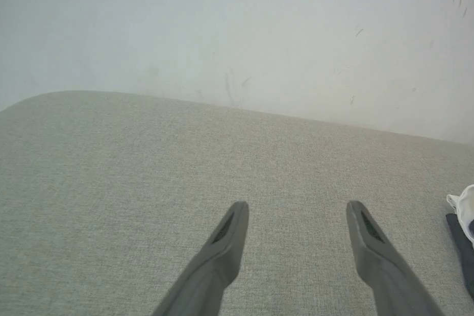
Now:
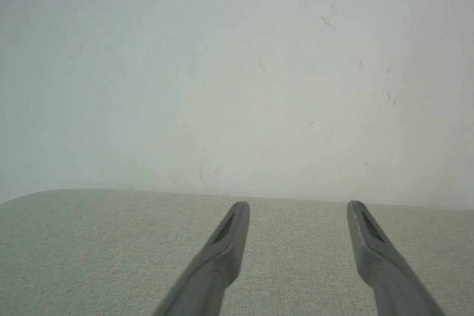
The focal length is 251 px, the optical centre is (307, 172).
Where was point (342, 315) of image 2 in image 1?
[394, 246]
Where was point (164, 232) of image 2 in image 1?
[192, 141]
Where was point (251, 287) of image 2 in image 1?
[293, 207]
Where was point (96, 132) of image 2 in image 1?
[110, 26]
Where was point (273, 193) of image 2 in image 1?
[304, 114]
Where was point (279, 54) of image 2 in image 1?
out of view
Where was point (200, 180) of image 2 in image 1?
[226, 93]
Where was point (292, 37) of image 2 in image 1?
out of view
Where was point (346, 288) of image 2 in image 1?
[397, 218]
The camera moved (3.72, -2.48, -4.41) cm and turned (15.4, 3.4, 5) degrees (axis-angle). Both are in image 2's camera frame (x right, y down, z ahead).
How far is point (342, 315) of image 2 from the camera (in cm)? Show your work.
Match in image 1: (394, 246)
Lens distortion: small
Without the rotation = (394, 246) rotated by (-15.4, -3.4, -5) degrees = (397, 317)
Parallax in x = 397 − 342 = 55 px
Pixels from centre = 397 − 307 = 90 px
Depth = (focal length × move right − pixels from centre × move ahead) ÷ parallax = (251 × 3.72 − 90 × (-4.41)) ÷ 55 = (933.72 − (-396.9)) ÷ 55 = 1330.62 ÷ 55 = 24.2 cm
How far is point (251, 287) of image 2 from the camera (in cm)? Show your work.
Match in image 1: (293, 207)
Lens distortion: small
Without the rotation = (293, 207) rotated by (-15.4, -3.4, -5) degrees = (283, 283)
Parallax in x = 283 − 251 = 32 px
Pixels from centre = 283 − 307 = -24 px
Depth = (focal length × move right − pixels from centre × move ahead) ÷ parallax = (251 × 3.72 − (-24) × (-4.41)) ÷ 32 = (933.72 − 105.84) ÷ 32 = 827.88 ÷ 32 = 25.9 cm
